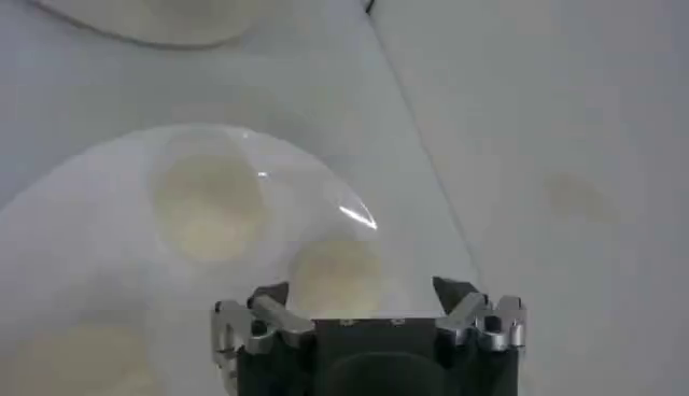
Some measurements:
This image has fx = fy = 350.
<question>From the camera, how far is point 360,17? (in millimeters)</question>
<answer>520 mm</answer>
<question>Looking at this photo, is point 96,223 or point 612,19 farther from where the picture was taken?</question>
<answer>Point 612,19</answer>
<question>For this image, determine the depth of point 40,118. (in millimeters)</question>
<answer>237 mm</answer>
